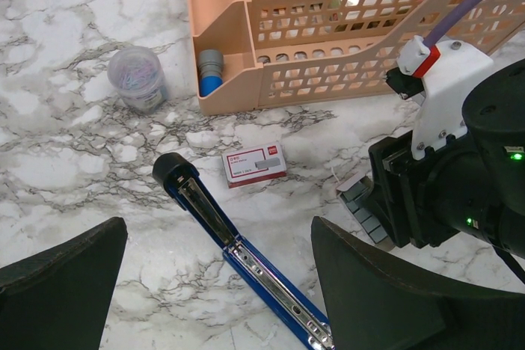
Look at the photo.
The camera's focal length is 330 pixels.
Operator: What distance is the small red-and-white cardboard box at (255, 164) from the robot's fingertips? Measure in centimetres. Number only.
Robot: 22.2
Operator: Relative to my gripper, is the peach perforated plastic organiser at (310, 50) on the left or the right?
Robot: right
Operator: Along the gripper's pointing direction, would the peach perforated plastic organiser lie beyond a 15 cm advance? Yes or no?
Robot: yes
